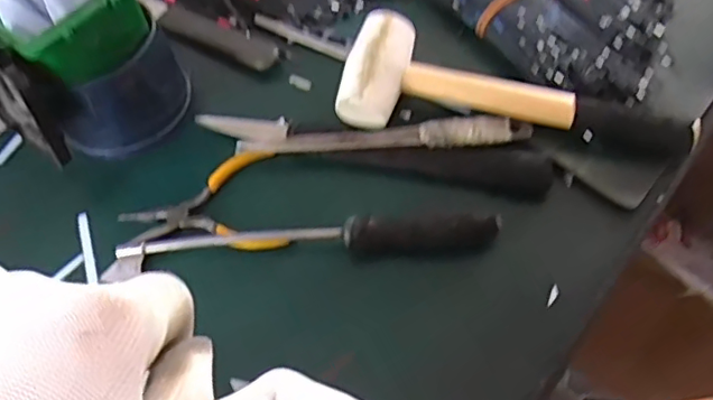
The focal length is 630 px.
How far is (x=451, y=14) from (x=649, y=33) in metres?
0.162

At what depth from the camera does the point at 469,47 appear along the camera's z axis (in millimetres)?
519

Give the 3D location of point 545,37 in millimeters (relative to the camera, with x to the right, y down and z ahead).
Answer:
(144, -124, 467)

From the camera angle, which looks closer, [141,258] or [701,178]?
[141,258]

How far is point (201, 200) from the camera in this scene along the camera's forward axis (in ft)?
1.519

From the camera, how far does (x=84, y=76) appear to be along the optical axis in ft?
1.407

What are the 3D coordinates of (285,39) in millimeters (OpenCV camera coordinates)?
(-58, -135, 548)

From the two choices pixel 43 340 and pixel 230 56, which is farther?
pixel 230 56

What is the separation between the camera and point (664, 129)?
41.7cm

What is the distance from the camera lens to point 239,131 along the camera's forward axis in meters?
0.490

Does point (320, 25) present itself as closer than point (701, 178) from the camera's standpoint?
Yes

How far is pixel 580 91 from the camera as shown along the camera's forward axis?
1.507ft

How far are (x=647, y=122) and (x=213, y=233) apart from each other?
12.29 inches

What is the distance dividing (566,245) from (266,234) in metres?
0.210

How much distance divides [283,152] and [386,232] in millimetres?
110

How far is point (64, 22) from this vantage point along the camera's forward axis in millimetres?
406

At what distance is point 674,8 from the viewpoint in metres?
0.514

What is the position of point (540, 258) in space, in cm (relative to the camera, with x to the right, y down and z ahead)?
(13.2, 4.1, 43.3)

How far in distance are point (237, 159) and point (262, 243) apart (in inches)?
2.75

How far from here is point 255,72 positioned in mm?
530

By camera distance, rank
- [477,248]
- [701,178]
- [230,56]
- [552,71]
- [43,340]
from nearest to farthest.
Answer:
[43,340] → [477,248] → [552,71] → [230,56] → [701,178]

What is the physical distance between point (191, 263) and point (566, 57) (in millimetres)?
308

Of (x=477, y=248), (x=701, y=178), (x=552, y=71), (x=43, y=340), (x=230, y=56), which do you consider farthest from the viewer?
(x=701, y=178)
